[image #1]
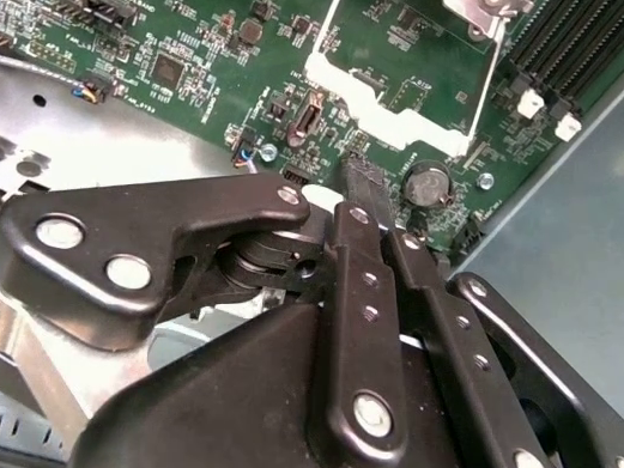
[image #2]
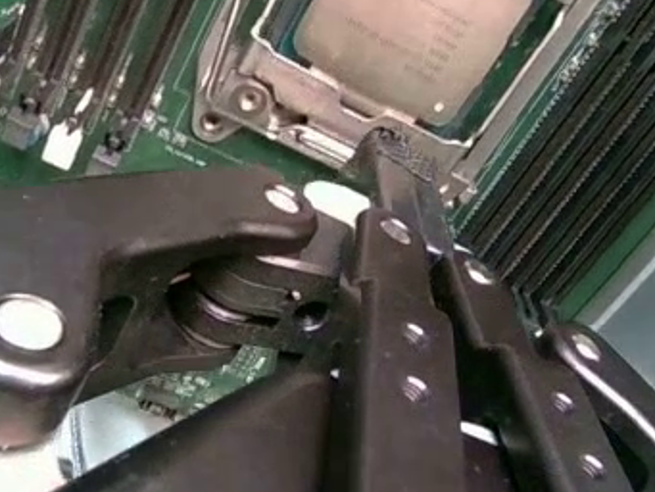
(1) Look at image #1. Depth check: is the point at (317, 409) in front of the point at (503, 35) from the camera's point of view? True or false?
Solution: True.
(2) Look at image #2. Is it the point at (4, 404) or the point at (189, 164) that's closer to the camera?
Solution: Comparing the point at (4, 404) and the point at (189, 164), the smaller distance from the camera belongs to the point at (4, 404).
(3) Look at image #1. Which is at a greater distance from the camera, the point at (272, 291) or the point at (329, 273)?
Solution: Ranking the point at (272, 291) and the point at (329, 273) by depth, the farther comes out as the point at (272, 291).
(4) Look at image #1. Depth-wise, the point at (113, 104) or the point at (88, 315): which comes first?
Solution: Of the point at (113, 104) and the point at (88, 315), the shallower in depth is the point at (88, 315).
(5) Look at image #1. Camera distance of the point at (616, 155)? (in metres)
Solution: The camera is separated from the point at (616, 155) by 0.180 m.
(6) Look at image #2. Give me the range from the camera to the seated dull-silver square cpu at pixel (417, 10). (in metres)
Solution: The estimated depth of the seated dull-silver square cpu at pixel (417, 10) from the camera is 0.166 m.
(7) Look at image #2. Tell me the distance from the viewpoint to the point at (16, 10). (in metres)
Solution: The depth of the point at (16, 10) is 0.160 m.
